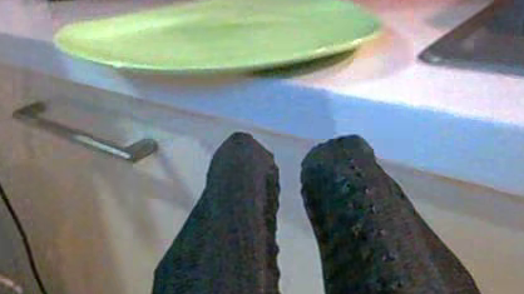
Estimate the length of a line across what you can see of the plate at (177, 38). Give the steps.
Physical span ≈ 21.6 cm
Endpoints: (68, 52), (371, 14)
Span in the image = √((371 − 68)² + (52 − 14)²) = 305 px
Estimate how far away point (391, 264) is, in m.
0.06
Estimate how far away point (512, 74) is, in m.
0.28
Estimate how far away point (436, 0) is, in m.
0.47
